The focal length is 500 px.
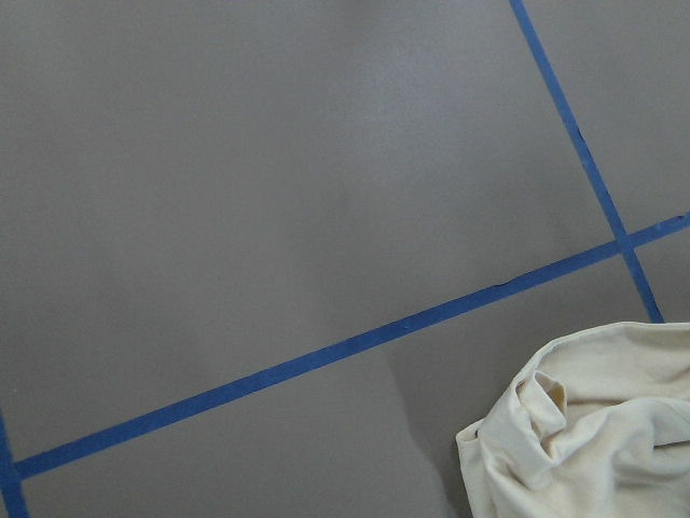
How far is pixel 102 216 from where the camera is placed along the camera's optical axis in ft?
0.962

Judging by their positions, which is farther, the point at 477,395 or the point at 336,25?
the point at 336,25

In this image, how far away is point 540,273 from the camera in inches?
13.04

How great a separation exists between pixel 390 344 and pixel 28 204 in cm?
22.7

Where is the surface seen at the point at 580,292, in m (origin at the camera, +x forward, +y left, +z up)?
(0.333, -0.156, -0.021)

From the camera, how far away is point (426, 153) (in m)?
0.333

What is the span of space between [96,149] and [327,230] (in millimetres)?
146

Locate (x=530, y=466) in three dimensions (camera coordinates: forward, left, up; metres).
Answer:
(0.288, -0.107, -0.118)

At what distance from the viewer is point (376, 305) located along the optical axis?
12.19 inches

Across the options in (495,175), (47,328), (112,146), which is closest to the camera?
(47,328)

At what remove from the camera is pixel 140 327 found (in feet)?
0.938

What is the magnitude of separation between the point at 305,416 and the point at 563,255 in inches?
7.82

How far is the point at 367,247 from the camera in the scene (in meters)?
0.315

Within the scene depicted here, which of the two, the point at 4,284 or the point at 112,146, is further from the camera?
the point at 112,146

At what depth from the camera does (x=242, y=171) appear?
31.1cm

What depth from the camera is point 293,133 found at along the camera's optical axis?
1.053 ft

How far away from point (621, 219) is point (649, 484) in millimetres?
172

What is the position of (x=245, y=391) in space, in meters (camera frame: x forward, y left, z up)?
(0.289, 0.058, -0.074)

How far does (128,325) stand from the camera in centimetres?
28.5

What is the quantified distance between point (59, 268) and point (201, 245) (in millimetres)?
79

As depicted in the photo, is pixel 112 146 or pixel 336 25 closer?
pixel 112 146

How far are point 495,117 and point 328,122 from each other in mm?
117

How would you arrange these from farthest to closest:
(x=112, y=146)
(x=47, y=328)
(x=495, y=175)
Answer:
(x=495, y=175)
(x=112, y=146)
(x=47, y=328)
